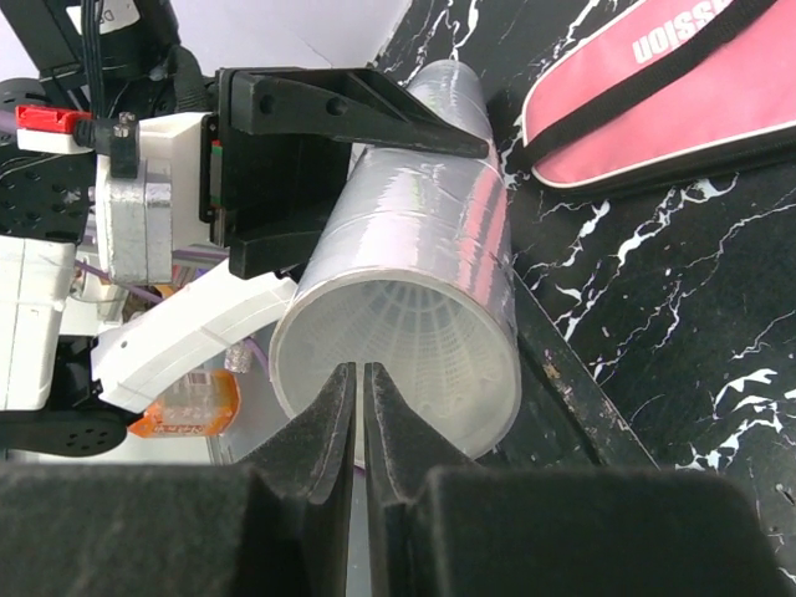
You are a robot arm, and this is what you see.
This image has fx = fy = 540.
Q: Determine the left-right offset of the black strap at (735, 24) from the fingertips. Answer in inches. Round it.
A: right: 8
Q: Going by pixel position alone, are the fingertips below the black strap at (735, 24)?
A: yes
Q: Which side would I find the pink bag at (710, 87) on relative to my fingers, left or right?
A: right
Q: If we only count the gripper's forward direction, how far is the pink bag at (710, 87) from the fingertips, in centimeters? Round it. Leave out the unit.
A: 21
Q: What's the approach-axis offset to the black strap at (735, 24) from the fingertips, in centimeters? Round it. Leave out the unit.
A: 23
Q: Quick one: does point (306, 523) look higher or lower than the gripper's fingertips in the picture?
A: lower
